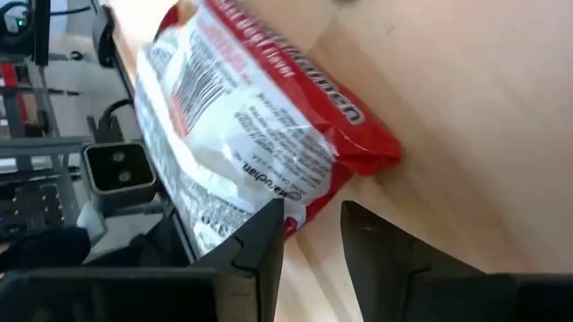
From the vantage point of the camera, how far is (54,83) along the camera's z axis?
11.330 feet

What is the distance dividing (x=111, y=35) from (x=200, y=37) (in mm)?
229

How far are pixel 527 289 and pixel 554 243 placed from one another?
62mm

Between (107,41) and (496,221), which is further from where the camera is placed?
(107,41)

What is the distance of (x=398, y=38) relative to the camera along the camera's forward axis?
0.330 feet

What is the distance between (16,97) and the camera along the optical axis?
3278mm

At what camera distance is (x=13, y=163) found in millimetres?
2909

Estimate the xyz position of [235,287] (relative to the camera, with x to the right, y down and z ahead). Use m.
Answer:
(-0.007, 0.018, 0.042)

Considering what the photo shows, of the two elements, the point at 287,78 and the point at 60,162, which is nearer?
the point at 287,78

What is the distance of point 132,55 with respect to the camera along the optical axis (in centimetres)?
26.4

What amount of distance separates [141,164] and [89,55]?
3948 millimetres

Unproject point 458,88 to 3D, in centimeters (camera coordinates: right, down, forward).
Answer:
(5.3, -2.3, 9.0)

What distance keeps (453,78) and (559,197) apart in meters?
0.043

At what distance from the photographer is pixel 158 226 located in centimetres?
77.8

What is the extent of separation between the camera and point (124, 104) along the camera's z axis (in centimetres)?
28.1

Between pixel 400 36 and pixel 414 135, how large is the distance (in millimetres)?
35

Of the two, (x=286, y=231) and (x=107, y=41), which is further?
(x=107, y=41)

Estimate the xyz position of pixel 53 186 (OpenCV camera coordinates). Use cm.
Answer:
(-247.1, 24.8, 305.8)

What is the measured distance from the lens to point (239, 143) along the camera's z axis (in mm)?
112

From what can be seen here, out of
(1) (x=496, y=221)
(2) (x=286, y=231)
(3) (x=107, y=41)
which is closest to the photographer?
(1) (x=496, y=221)

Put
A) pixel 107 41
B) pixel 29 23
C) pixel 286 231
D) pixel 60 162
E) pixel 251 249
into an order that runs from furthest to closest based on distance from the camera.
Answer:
pixel 60 162 → pixel 29 23 → pixel 107 41 → pixel 286 231 → pixel 251 249

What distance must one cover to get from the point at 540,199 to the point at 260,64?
99 mm

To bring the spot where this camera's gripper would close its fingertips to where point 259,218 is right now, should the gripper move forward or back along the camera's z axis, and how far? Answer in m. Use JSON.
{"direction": "back", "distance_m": 0.023}

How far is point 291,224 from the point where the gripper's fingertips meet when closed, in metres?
0.010

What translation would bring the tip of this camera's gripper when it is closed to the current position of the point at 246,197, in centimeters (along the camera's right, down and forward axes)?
(-2.6, -0.5, 0.4)

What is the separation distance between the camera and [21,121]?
126.90 inches

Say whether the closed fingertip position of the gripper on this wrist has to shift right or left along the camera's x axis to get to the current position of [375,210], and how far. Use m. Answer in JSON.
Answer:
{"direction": "right", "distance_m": 0.025}
